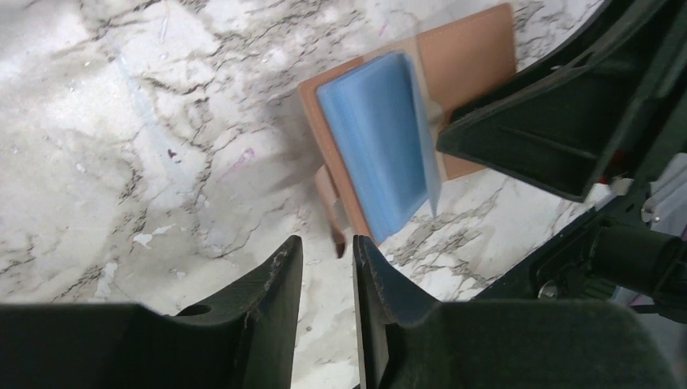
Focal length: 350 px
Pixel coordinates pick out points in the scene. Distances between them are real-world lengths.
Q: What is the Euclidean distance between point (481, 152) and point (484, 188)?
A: 0.098 meters
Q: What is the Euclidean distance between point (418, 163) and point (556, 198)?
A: 0.194 meters
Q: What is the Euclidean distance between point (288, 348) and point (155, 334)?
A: 0.075 meters
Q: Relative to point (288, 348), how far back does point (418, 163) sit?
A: 0.114 meters
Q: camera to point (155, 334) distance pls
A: 0.037 meters
